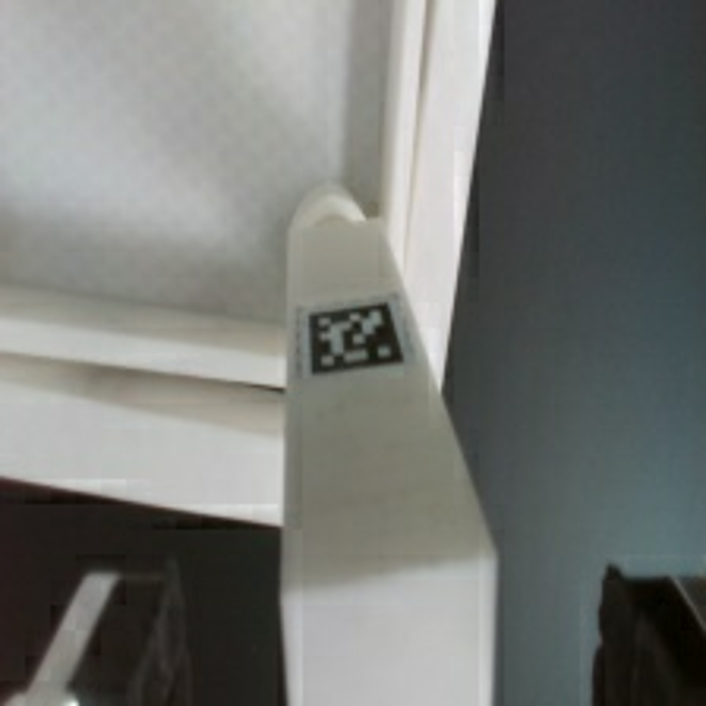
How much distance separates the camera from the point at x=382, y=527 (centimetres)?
The camera is 7 centimetres from the point at x=382, y=527.
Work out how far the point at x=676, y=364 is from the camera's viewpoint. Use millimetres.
Close to 242 millimetres.
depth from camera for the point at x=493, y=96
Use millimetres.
Somewhere near 206 millimetres.
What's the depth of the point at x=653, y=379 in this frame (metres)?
0.24 metres.
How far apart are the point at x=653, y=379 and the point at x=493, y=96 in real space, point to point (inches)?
Roughly 5 inches in a straight line.
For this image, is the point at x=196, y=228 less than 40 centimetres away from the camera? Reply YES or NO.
YES
